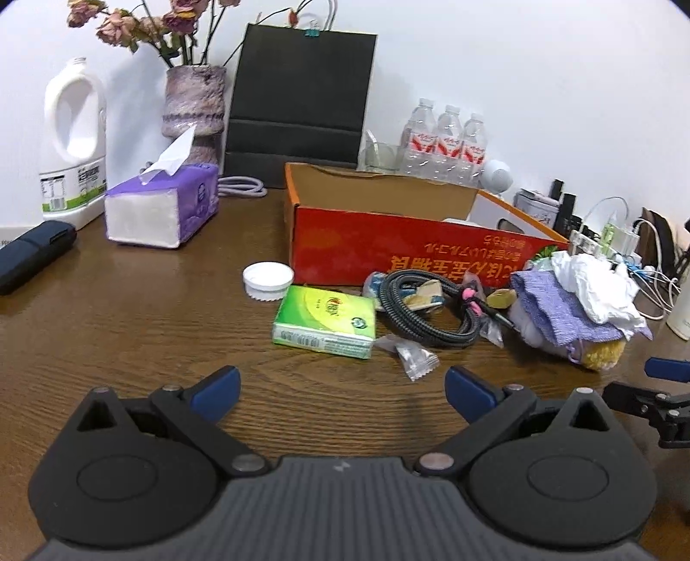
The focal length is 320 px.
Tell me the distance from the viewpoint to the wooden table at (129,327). Roughly 200 mm
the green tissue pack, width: Roughly 66 mm
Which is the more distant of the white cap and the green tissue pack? The white cap
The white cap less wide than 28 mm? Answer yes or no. No
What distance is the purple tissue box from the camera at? Roughly 284 mm
